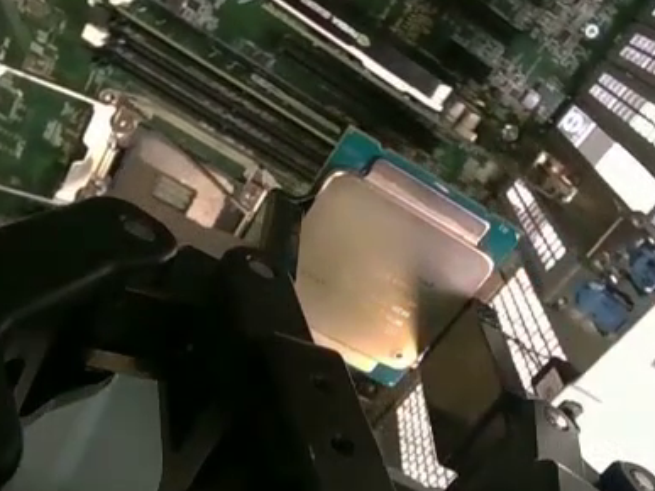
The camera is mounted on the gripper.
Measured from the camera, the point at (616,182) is 26 centimetres away.
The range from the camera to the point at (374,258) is 14 centimetres.
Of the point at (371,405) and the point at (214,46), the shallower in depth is the point at (214,46).
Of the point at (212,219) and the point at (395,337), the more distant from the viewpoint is the point at (212,219).
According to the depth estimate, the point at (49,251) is 9 centimetres from the camera.
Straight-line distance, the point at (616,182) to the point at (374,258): 16 centimetres.
